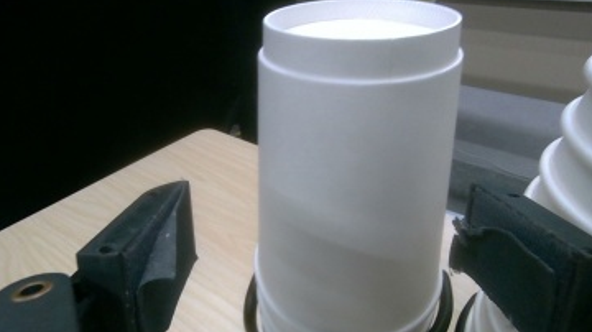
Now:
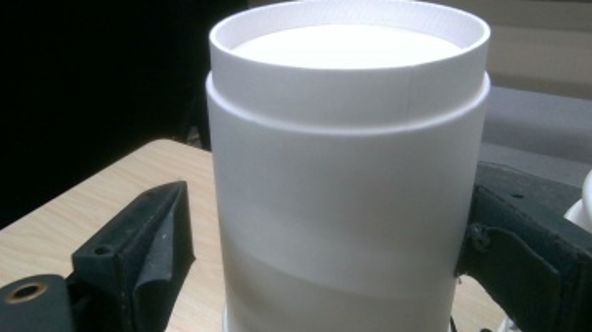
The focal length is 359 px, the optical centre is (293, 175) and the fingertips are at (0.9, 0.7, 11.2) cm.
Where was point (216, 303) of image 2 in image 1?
[246, 273]
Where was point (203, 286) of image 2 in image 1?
[235, 258]
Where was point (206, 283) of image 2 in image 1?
[238, 256]
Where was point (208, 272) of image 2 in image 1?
[240, 246]
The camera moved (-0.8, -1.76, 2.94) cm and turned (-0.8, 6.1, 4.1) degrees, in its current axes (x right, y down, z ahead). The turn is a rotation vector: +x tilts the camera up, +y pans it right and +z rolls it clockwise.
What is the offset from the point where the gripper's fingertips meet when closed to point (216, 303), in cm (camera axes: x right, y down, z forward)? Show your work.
In image 1: (246, 273)
Lens distortion: small
With the camera's turn undone = (246, 273) rotated by (0.8, -6.1, -4.1) degrees = (214, 274)
Shift in y = 274 - 303 = -29 px
Pixels from centre = 274 - 175 = 99 px
Depth = (focal length × move down - pixels from centre × move ahead) / shift = (359 × (-1.76) - 99 × 2.94) / (-29) = (-631.84 - 291.06) / (-29) = -922.9 / (-29) = 31.8 cm
Right of the camera = (x - centre x) × depth / focal length = (216 - 293) × 31.8 / 359 = -6.8 cm
Down from the camera = (y - centre y) × depth / focal length = (303 - 175) × 31.8 / 359 = 11.3 cm
From the fingertips = (right, down, depth) - fingertips = (-6.8, 11.3, 31.8) - (0.9, 0.7, 11.2) = (-7.7, 10.6, 20.6) cm
Between the fingers? no
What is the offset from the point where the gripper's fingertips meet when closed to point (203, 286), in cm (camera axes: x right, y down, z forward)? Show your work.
In image 1: (235, 258)
Lens distortion: small
With the camera's turn undone = (235, 258) rotated by (0.8, -6.1, -4.1) degrees = (201, 260)
Shift in y = 260 - 286 = -26 px
Pixels from centre = 260 - 175 = 85 px
Depth = (focal length × move down - pixels from centre × move ahead) / shift = (359 × (-1.76) - 85 × 2.94) / (-26) = (-631.84 - 249.9) / (-26) = -881.74 / (-26) = 33.9 cm
Right of the camera = (x - centre x) × depth / focal length = (203 - 293) × 33.9 / 359 = -8.5 cm
Down from the camera = (y - centre y) × depth / focal length = (286 - 175) × 33.9 / 359 = 10.5 cm
From the fingertips = (right, down, depth) - fingertips = (-8.5, 10.5, 33.9) - (0.9, 0.7, 11.2) = (-9.4, 9.8, 22.7) cm
Between the fingers? no
